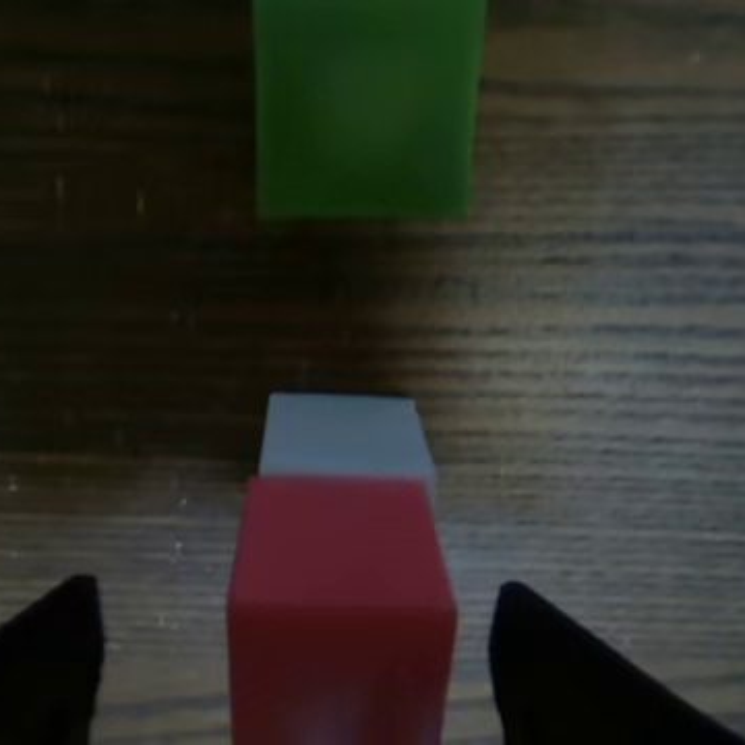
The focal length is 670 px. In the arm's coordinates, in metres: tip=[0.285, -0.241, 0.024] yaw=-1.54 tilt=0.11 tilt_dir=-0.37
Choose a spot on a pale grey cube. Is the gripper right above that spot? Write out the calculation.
Pale grey cube: pixel (346, 439)
Going straight down, the gripper lands at: (289, 622)
Error right in the picture ≈ 0.010 m
Error up in the picture ≈ 0.020 m
Picture right, in the arm's axes = (cos(yaw), sin(yaw)) = (cos(-1.54), sin(-1.54)) = (0.031, -1.000)
Picture up, in the arm's axes = (-sin(yaw), cos(yaw)) = (1.000, 0.031)
Move = error right * picture right + error up * picture up = 0.010 * (0.031, -1.000) + 0.020 * (1.000, 0.031) = (0.020, -0.009) m
Goal = tip + move = (0.285, -0.241) + (0.020, -0.009) = (0.305, -0.250) m
Distance to move = sqrt(0.020^2 + (-0.009)^2) = 0.022 m
Lined up (within 0.02 m)? 0.022 >= 0.02, so no
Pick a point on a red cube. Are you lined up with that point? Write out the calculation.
Red cube: pixel (336, 609)
Going straight down, the gripper lands at: (289, 622)
Error right in the picture ≈ 0.006 m
Error up in the picture ≈ 0.018 m
Picture right, in the arm's axes = (cos(yaw), sin(yaw)) = (cos(-1.54), sin(-1.54)) = (0.031, -1.000)
Picture up, in the arm's axes = (-sin(yaw), cos(yaw)) = (1.000, 0.031)
Move = error right * picture right + error up * picture up = 0.006 * (0.031, -1.000) + 0.018 * (1.000, 0.031) = (0.018, -0.005) m
Goal = tip + move = (0.285, -0.241) + (0.018, -0.005) = (0.303, -0.246) m
Distance to move = sqrt(0.018^2 + (-0.005)^2) = 0.019 m
Lined up (within 0.02 m)? 0.019 < 0.02, so yes
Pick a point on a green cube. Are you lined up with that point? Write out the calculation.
Green cube: pixel (369, 104)
Going straight down, the gripper lands at: (289, 622)
Error right in the picture ≈ 0.010 m
Error up in the picture ≈ 0.069 m
Picture right, in the arm's axes = (cos(yaw), sin(yaw)) = (cos(-1.54), sin(-1.54)) = (0.031, -1.000)
Picture up, in the arm's axes = (-sin(yaw), cos(yaw)) = (1.000, 0.031)
Move = error right * picture right + error up * picture up = 0.010 * (0.031, -1.000) + 0.069 * (1.000, 0.031) = (0.069, -0.008) m
Goal = tip + move = (0.285, -0.241) + (0.069, -0.008) = (0.354, -0.249) m
Distance to move = sqrt(0.069^2 + (-0.008)^2) = 0.069 m
Lined up (within 0.02 m)? 0.069 >= 0.02, so no
